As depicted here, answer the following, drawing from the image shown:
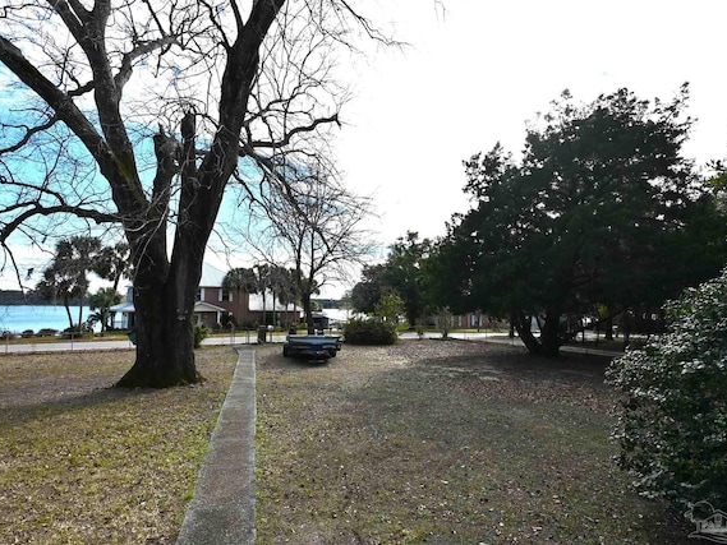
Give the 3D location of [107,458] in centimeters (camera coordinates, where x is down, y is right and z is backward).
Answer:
(201, -276, -480)

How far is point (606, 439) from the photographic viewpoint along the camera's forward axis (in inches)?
246

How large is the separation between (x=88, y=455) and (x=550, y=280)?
13873 millimetres

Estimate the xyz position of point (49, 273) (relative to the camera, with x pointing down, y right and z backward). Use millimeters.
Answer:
(21, -4795, -6760)

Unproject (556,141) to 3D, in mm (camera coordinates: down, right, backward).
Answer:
(-4817, 7043, -16924)

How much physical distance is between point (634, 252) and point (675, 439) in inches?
523

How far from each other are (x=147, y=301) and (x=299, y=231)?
361 cm

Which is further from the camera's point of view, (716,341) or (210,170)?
(210,170)

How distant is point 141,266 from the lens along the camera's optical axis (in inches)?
372

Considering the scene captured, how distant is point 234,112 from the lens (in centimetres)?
895

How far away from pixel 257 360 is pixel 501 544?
1380 cm

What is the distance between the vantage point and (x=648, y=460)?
148 inches

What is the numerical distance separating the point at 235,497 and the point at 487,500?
7.03 ft

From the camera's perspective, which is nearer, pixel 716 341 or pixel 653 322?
pixel 716 341

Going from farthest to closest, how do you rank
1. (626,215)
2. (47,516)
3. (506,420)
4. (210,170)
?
(626,215), (210,170), (506,420), (47,516)

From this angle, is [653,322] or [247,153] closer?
[247,153]

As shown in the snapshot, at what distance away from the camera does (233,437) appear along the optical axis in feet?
18.9

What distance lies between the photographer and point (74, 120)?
800 cm

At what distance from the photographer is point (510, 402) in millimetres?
9047

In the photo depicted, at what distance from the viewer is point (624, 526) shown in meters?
3.53

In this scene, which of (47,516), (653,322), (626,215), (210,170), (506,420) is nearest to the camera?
(47,516)

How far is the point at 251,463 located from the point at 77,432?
9.51 ft

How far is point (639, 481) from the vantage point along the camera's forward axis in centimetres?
367
